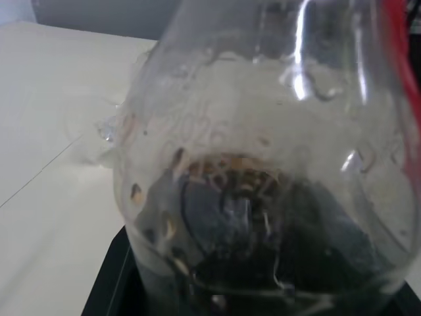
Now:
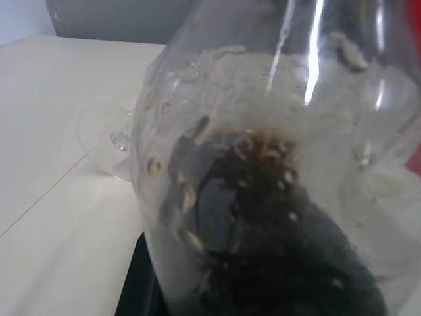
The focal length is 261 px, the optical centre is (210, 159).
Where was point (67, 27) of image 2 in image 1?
[49, 15]
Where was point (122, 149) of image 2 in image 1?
[108, 139]
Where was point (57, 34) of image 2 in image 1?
[38, 21]
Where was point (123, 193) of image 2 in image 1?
[108, 181]
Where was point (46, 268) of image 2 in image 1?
[33, 248]
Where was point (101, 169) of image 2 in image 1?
[86, 158]
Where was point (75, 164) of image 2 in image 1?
[61, 153]
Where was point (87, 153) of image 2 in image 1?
[72, 142]
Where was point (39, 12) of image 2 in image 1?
out of view
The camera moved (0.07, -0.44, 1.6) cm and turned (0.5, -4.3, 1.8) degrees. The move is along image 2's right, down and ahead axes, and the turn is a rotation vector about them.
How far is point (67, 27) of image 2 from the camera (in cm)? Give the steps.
Match in image 1: (49, 15)
Lens distortion: small
With the camera's turn undone = (49, 15) rotated by (-0.5, 4.3, -1.8) degrees = (71, 29)
Parallax in x = 71 − 67 = 4 px, too small to triangulate
Depth ≈ 63.4 cm
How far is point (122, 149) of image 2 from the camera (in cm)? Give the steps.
Match in image 1: (108, 139)
Lens distortion: small
With the camera's turn undone = (108, 139) rotated by (-0.5, 4.3, -1.8) degrees = (130, 145)
Parallax in x = 130 − 122 = 8 px, too small to triangulate
Depth ≈ 24.2 cm
